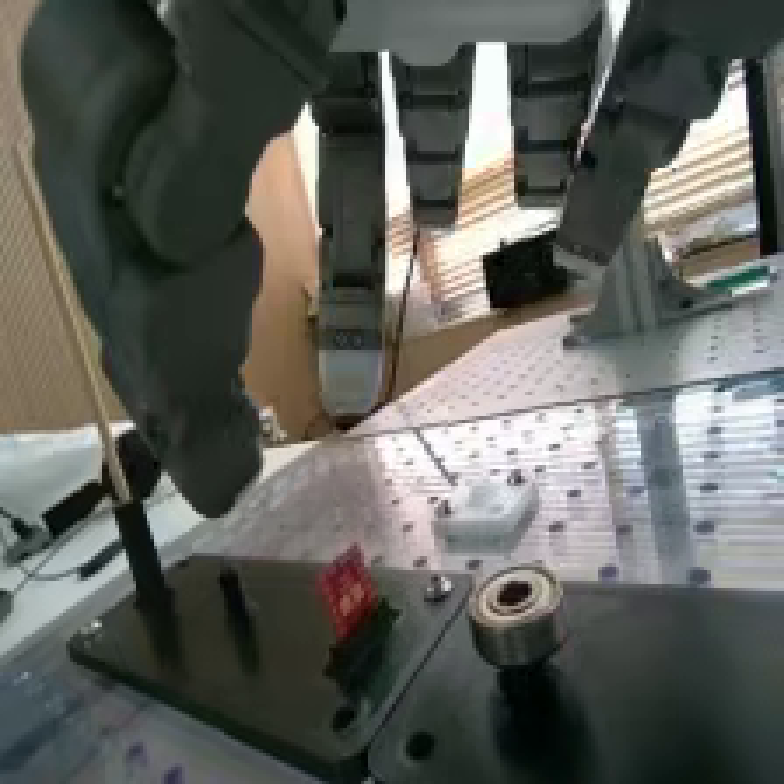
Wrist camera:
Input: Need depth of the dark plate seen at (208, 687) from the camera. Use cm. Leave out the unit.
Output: 15.9
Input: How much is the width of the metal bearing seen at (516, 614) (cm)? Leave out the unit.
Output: 2.0
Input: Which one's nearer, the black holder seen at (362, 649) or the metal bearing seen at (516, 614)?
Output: metal bearing
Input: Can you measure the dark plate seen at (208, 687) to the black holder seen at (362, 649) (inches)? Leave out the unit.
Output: 2.2
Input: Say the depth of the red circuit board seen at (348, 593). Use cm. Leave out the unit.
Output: 15.2
